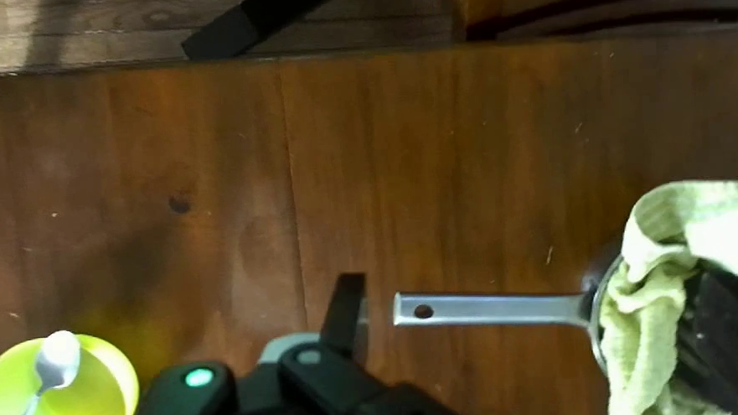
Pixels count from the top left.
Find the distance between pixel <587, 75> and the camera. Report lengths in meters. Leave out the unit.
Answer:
0.510
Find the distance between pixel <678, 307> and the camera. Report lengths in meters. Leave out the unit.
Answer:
0.430
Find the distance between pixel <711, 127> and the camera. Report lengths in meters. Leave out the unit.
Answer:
0.509
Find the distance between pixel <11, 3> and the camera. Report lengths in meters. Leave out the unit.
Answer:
1.468
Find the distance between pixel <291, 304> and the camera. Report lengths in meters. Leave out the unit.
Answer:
0.547
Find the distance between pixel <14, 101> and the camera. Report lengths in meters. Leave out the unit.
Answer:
0.540
